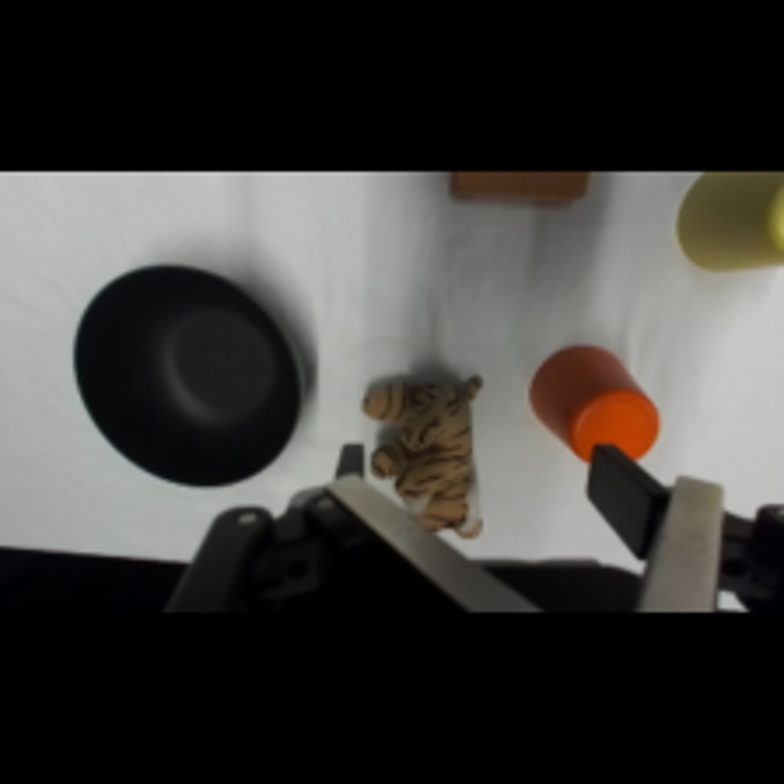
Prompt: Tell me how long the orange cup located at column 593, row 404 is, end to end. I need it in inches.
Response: 3.6 in

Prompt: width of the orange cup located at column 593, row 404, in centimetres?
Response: 5.9 cm

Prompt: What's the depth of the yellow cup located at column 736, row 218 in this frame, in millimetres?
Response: 255 mm

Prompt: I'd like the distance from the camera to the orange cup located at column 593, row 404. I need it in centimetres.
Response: 27.2 cm

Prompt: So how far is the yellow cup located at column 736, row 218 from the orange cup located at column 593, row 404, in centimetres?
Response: 13.8 cm

